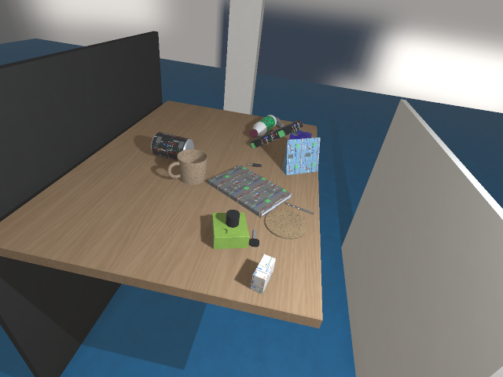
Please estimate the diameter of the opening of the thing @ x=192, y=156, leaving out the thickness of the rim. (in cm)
7.9 centimeters
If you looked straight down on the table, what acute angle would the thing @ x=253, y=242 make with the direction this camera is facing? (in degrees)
1°
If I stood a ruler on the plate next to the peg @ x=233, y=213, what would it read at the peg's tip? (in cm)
2.7 centimeters
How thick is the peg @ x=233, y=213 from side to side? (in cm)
3.0 centimeters
